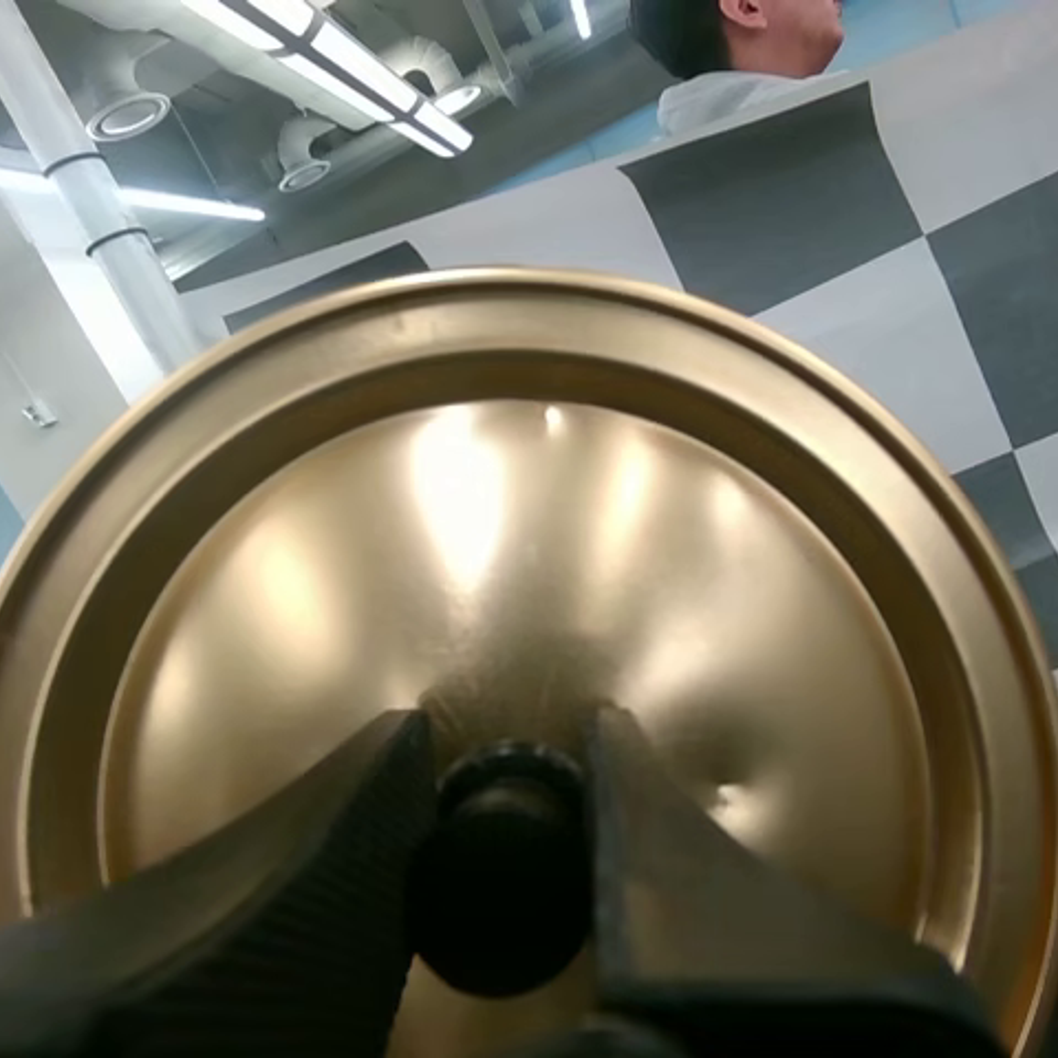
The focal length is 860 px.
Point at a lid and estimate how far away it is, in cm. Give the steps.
Position in the image: (501, 501)
Opposite edges: (2, 577), (1050, 688)
Span in the image = √((1050 − 2)² + (688 − 577)²) = 1054 px
Real span ≈ 16.7 cm
Distance from the camera = focal length × real span ÷ span in the image = 860 × 16.7 ÷ 1054 = 13.6 cm
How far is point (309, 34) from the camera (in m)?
3.029
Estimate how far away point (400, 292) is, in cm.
14.3
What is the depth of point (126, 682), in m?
0.145
